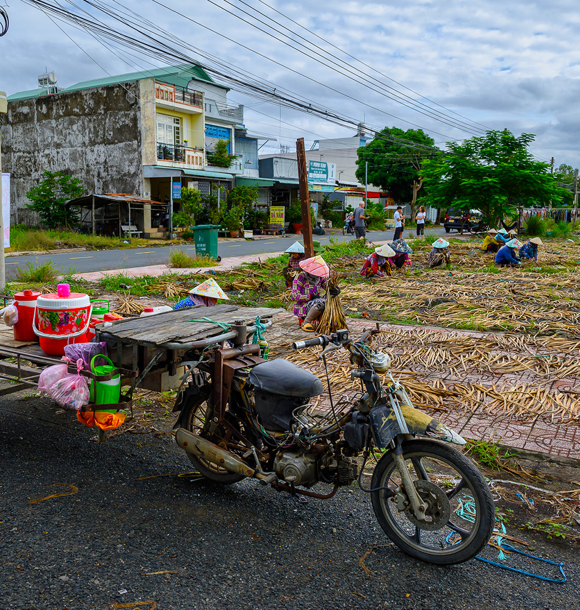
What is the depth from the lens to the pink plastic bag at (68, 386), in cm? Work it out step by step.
Opposite edges: (78, 359), (78, 410)
True span across the line of sight ≈ 31.7 cm
Span in pixels = 410 - 359 = 51 px
Focal length ≈ 540 px
Distance from the camera = focal length · true span / span in pixels = 540 · 31.7 / 51 = 335.6 cm
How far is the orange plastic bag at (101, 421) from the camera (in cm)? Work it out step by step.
Opposite edges: (77, 417), (125, 418)
True span across the line of sight ≈ 30.6 cm
Span in pixels = √((125 - 77)² + (418 - 417)²) = 48 px
Distance from the camera = focal length · true span / span in pixels = 540 · 30.6 / 48 = 344.2 cm
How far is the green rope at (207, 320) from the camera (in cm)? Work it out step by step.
Opposite edges: (190, 319), (228, 330)
True span across the line of sight ≈ 24.8 cm
Span in pixels = √((228 - 190)² + (330 - 319)²) = 40 px
Distance from the camera = focal length · true span / span in pixels = 540 · 24.8 / 40 = 334.8 cm
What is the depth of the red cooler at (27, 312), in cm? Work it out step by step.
Opposite edges: (27, 289), (24, 341)
True span across the line of sight ≈ 39.6 cm
Span in pixels = √((27 - 24)² + (341 - 289)²) = 52 px
Distance from the camera = focal length · true span / span in pixels = 540 · 39.6 / 52 = 411.2 cm
